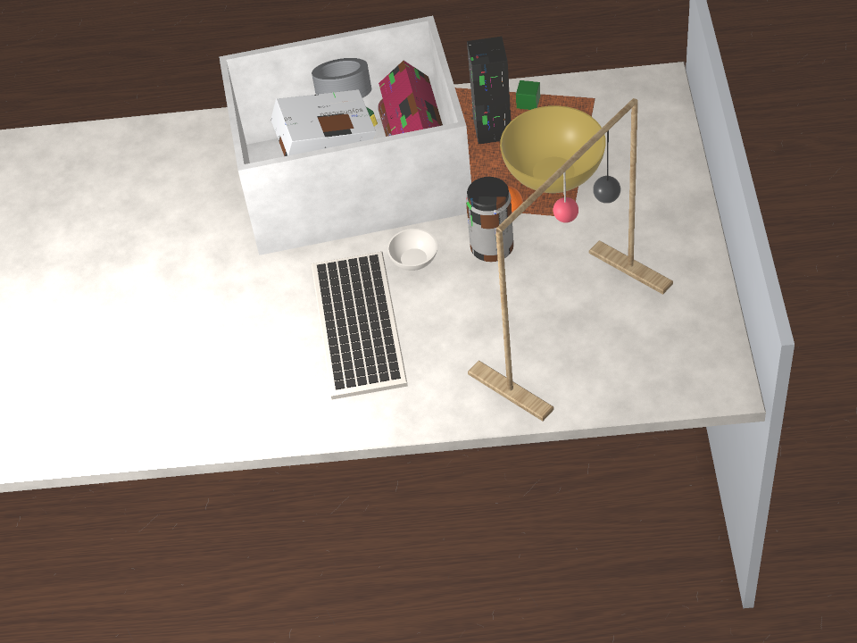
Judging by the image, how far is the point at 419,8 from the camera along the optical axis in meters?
4.278

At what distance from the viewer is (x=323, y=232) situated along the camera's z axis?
2887 mm

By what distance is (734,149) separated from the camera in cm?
271.2

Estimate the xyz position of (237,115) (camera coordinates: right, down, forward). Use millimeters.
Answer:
(-349, -377, 2922)

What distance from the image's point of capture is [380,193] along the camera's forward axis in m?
2.838

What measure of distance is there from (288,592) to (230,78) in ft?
3.361

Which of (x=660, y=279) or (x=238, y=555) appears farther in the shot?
(x=238, y=555)

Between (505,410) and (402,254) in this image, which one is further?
(402,254)

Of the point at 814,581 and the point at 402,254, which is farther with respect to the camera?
the point at 814,581

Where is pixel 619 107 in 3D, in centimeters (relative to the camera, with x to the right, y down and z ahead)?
(36.8, -41.1, 306.3)

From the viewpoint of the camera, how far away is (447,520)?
3.265 meters

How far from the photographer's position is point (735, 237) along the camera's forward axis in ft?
9.091

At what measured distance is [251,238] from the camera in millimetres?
2927

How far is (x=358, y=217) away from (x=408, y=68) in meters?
0.300

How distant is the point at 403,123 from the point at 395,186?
0.123m

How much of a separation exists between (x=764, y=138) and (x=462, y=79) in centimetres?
78.0

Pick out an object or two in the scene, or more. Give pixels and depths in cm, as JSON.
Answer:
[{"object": "cube", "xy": [528, 95], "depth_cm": 304.9}, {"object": "bowl", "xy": [412, 249], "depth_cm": 287.3}]

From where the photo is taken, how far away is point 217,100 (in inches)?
162.03
